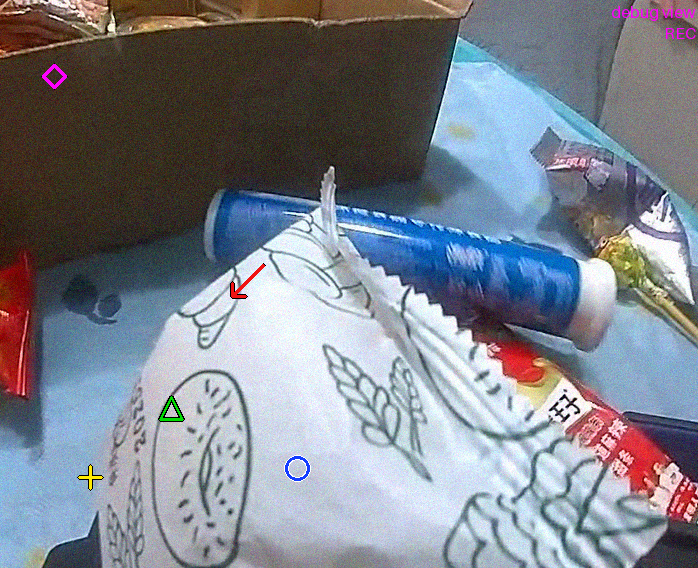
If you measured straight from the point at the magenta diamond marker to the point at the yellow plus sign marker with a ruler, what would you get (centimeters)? 11.7 cm.
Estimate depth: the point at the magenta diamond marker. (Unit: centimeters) 13.0 cm.
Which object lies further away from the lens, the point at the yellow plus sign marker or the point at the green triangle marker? The point at the yellow plus sign marker.
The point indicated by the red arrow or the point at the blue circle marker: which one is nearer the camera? The point at the blue circle marker.
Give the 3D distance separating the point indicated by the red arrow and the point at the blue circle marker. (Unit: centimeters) 3.2 cm.
